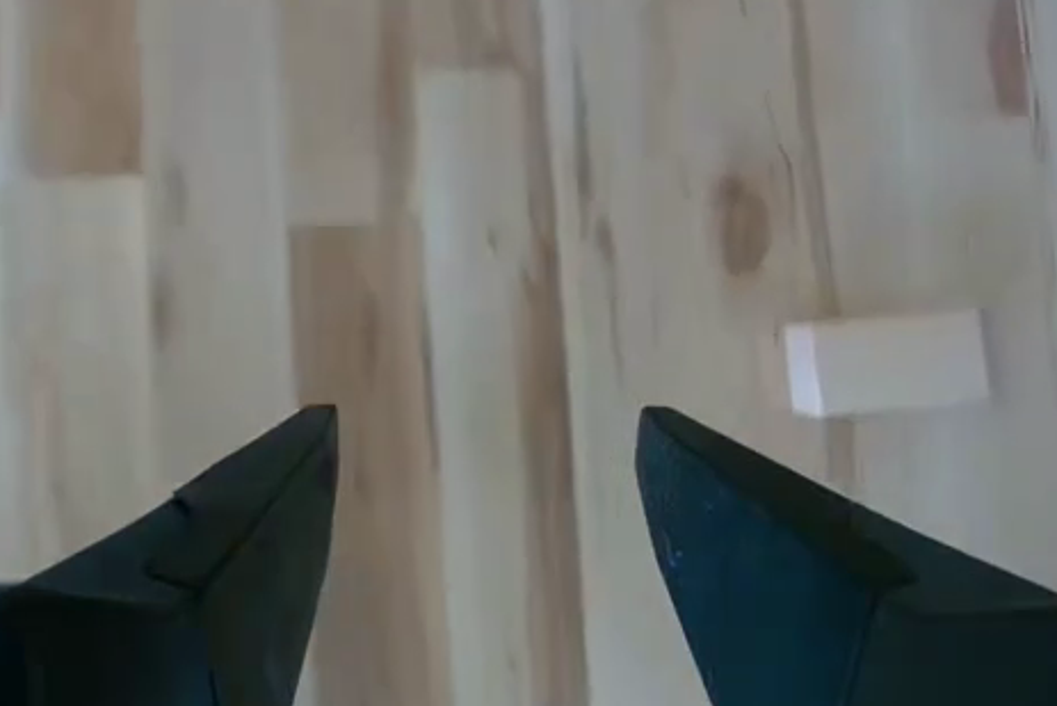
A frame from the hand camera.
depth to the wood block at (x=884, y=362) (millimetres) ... 239
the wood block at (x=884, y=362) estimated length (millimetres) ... 65
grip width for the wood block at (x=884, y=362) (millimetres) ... 32
